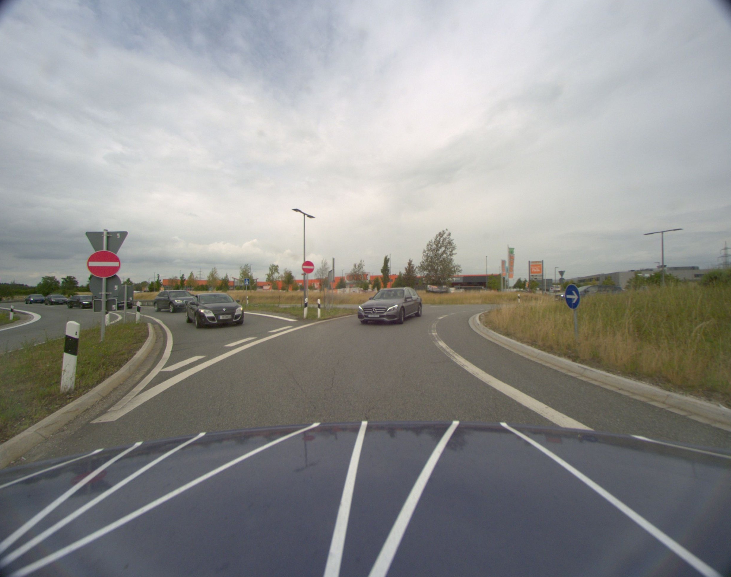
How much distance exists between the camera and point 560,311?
35.3ft

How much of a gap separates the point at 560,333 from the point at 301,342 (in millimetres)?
7548

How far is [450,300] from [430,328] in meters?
21.3

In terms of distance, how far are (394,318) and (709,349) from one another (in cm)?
757

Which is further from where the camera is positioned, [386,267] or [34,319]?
[386,267]

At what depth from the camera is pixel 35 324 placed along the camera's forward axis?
16348 millimetres

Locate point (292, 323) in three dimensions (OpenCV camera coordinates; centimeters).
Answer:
(-338, 164, 1254)

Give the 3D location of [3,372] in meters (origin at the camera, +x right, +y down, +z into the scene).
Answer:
(-7.12, 1.65, 5.31)

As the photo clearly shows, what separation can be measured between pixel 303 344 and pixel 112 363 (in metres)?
4.17

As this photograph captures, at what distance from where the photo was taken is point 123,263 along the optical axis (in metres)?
7.52

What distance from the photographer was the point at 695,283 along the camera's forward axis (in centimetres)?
1146

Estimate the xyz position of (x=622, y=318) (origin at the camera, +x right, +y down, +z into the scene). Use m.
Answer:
(6.74, 0.80, 7.10)

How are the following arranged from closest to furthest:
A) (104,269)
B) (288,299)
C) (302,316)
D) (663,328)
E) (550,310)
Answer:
1. (663,328)
2. (104,269)
3. (550,310)
4. (302,316)
5. (288,299)

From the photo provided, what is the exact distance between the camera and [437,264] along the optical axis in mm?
43086

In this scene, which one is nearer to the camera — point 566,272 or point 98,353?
point 98,353

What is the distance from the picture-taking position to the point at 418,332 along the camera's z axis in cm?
916

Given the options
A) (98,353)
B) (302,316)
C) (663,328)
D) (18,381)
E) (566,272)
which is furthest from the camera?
(566,272)

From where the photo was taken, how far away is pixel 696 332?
19.0 ft

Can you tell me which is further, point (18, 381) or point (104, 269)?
point (104, 269)

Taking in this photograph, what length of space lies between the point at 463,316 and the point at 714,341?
8.35 metres

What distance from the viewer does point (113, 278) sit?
7309 millimetres

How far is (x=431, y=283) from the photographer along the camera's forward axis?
4292 cm

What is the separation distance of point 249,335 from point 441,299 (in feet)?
73.7
